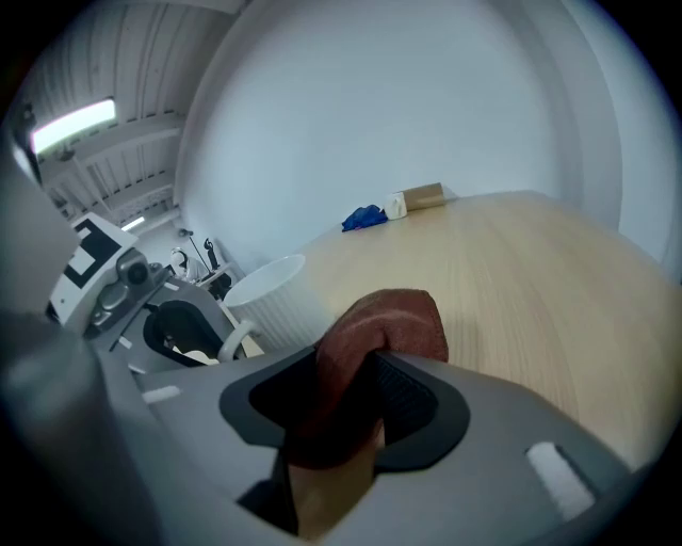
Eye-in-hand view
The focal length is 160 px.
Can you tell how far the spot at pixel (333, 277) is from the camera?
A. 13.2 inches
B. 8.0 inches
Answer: A. 13.2 inches
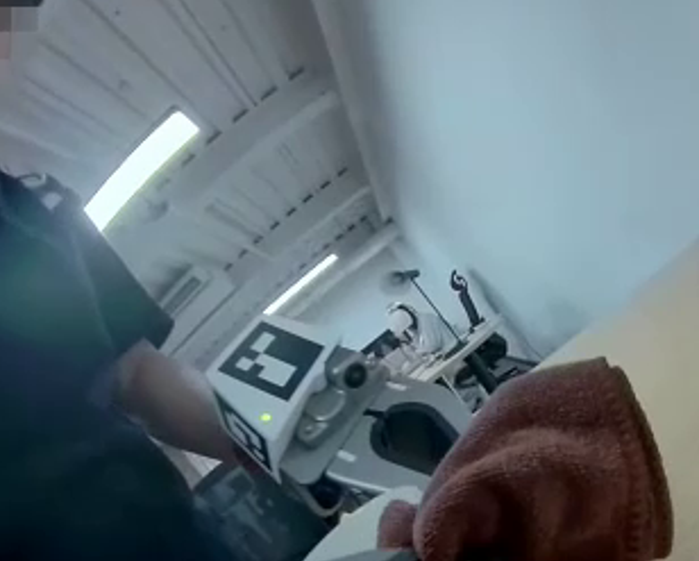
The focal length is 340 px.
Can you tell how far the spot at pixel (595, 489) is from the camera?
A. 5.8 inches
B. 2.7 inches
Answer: B. 2.7 inches
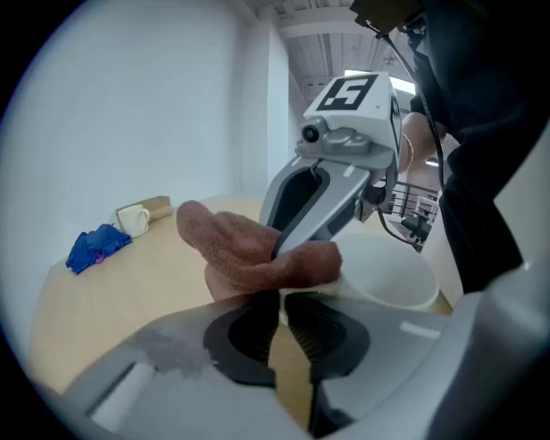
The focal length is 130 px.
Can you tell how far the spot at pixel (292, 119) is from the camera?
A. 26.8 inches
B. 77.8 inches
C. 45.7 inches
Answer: B. 77.8 inches
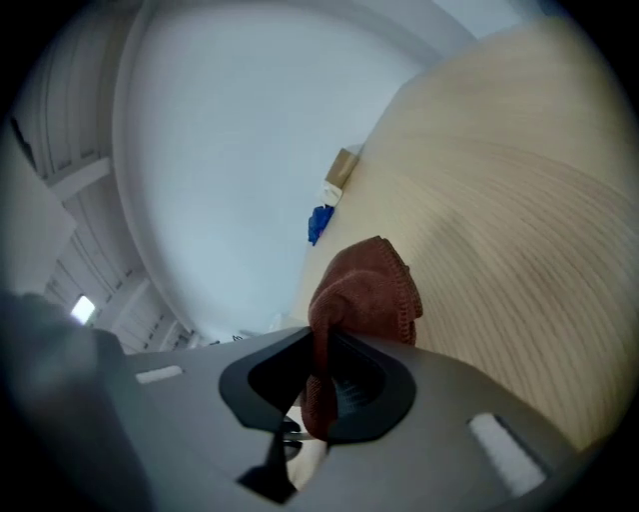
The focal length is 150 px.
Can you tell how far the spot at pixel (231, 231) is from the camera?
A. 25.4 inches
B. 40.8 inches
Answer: B. 40.8 inches
